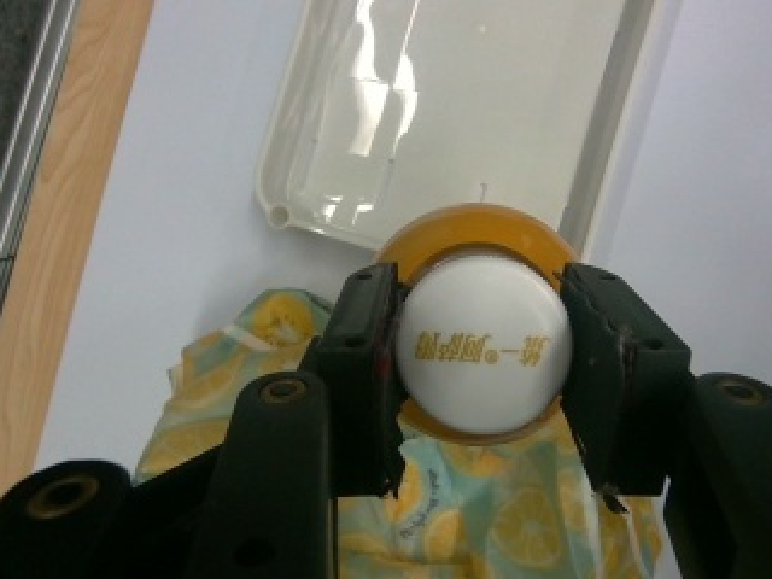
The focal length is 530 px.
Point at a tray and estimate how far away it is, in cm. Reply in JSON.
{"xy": [285, 182], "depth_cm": 34.8}
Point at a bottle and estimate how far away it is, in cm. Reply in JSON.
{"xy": [481, 346], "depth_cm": 9.3}
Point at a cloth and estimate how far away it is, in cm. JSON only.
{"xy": [524, 517], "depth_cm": 30.9}
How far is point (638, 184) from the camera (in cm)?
33.0
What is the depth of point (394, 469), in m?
0.084
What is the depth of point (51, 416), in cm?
38.2
